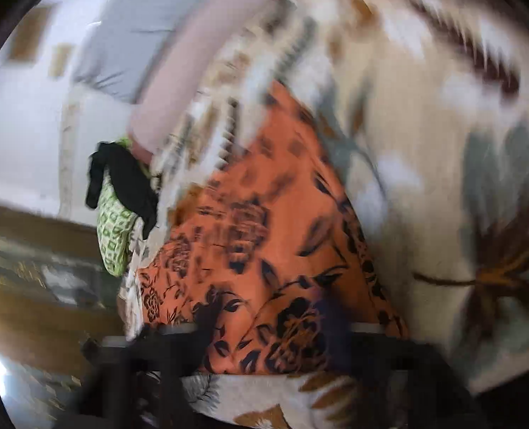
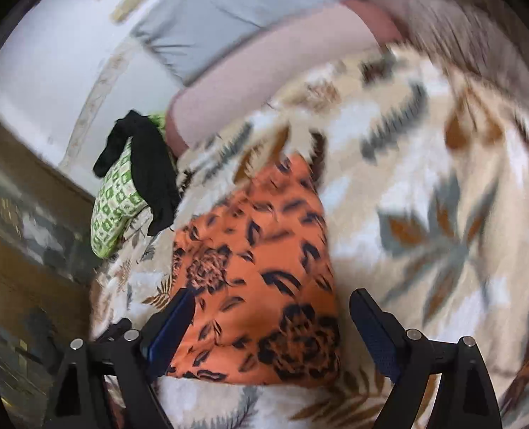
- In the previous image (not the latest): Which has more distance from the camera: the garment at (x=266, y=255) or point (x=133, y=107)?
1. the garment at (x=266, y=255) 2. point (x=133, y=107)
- 2. point (x=133, y=107)
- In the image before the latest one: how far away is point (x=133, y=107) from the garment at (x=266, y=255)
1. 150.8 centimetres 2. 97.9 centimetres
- 2. 97.9 centimetres
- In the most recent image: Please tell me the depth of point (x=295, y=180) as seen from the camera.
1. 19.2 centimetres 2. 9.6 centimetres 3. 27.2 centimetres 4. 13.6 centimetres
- 3. 27.2 centimetres
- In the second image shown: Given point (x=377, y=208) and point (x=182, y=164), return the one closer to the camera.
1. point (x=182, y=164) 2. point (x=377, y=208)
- 2. point (x=377, y=208)
